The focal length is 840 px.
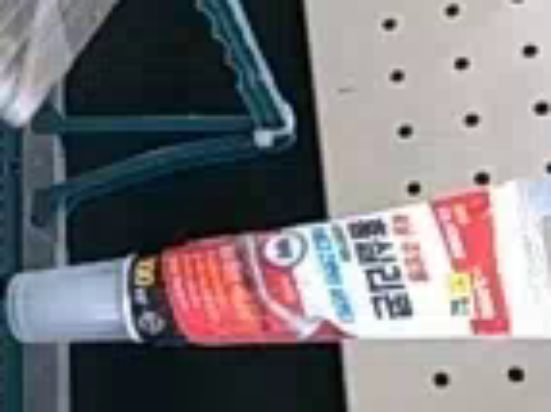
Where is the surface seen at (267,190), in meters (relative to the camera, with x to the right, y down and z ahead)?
(-0.006, -0.008, 0.456)

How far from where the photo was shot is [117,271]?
317 mm

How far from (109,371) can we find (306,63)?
0.655 ft

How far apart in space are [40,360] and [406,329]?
0.529ft

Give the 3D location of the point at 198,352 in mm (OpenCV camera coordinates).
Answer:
(-42, 78, 448)

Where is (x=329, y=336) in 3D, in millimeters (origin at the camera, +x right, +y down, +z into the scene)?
(17, 47, 312)

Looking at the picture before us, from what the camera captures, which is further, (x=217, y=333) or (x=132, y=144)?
(x=132, y=144)

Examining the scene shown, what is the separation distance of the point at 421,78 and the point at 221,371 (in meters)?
0.177

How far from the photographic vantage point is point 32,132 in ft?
1.302

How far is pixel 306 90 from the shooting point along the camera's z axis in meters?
0.457

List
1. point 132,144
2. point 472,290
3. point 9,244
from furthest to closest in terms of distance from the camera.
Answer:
point 132,144
point 9,244
point 472,290

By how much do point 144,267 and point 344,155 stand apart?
5.55 inches

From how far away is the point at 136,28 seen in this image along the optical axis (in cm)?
49.6

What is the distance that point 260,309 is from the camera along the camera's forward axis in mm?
308

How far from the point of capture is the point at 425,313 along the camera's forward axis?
30.5 cm

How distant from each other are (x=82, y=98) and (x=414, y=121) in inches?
7.64

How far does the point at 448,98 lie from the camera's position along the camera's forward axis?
16.55 inches

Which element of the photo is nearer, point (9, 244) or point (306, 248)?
point (306, 248)

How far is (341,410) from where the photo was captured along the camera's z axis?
42.3 cm

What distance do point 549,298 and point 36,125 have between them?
23.4cm

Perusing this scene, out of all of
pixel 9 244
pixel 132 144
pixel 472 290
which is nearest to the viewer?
pixel 472 290

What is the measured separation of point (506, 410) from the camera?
37.5cm
